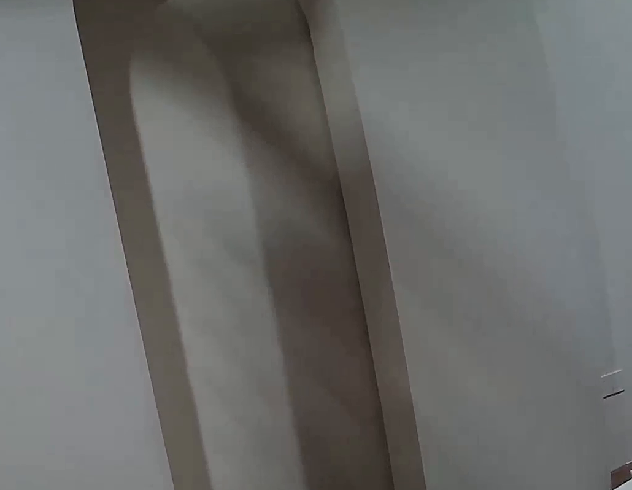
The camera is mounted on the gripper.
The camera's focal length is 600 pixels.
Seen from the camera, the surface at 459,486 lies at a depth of 6.2 feet.
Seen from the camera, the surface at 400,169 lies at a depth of 6.4 feet.
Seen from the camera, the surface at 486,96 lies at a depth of 7.2 feet.
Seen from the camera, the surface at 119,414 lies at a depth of 4.7 feet.
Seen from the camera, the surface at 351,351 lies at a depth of 6.6 feet.
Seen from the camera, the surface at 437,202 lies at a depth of 6.6 feet.
